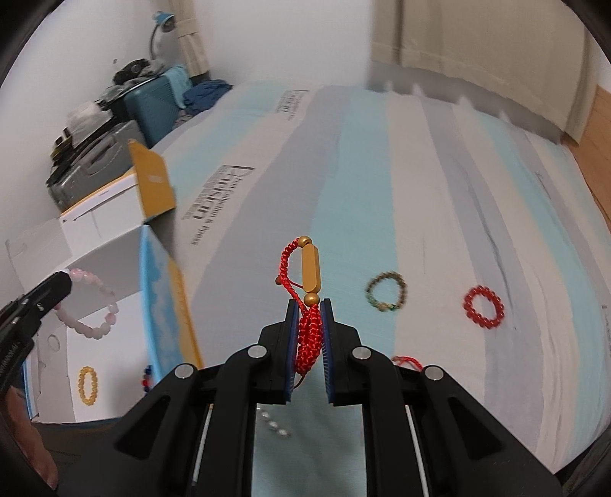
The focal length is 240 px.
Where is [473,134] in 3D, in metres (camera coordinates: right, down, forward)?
(0.608, -0.434, 0.658)

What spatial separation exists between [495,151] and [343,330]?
36.21 inches

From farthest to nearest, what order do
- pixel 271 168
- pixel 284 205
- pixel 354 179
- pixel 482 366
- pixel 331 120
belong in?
pixel 331 120
pixel 271 168
pixel 354 179
pixel 284 205
pixel 482 366

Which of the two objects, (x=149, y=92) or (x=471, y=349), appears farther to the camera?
(x=149, y=92)

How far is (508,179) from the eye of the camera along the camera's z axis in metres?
0.521

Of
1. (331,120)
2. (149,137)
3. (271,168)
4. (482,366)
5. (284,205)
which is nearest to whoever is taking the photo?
(482,366)

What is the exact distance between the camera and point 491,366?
9.22 inches

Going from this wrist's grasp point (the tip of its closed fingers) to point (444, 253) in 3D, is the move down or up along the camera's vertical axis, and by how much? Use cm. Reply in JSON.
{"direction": "up", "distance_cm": 3.0}

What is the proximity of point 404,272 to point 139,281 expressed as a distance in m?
0.430

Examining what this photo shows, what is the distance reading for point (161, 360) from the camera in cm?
16.7

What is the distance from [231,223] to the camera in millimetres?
418

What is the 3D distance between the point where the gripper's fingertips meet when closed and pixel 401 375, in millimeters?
69

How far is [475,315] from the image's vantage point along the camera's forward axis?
28.2cm

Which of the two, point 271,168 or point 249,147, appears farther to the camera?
point 249,147

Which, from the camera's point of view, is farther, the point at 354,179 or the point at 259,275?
the point at 354,179

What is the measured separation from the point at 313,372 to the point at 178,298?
0.210 m

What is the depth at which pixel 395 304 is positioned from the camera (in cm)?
30.5

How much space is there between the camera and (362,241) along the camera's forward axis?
38.3cm

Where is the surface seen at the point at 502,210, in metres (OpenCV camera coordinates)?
(0.466, -0.095, 0.434)

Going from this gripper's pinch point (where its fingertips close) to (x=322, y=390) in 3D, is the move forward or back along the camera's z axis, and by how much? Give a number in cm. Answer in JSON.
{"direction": "forward", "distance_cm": 11.7}

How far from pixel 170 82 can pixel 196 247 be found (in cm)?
96.3

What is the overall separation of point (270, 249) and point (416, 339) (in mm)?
258

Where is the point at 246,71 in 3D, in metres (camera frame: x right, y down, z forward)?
(-0.332, -0.903, 0.913)

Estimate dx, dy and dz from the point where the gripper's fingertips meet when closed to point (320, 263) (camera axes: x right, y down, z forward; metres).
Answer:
(0.012, -0.016, 0.230)

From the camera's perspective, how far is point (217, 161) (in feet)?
1.899

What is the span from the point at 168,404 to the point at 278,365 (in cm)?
3.8

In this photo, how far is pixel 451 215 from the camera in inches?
16.64
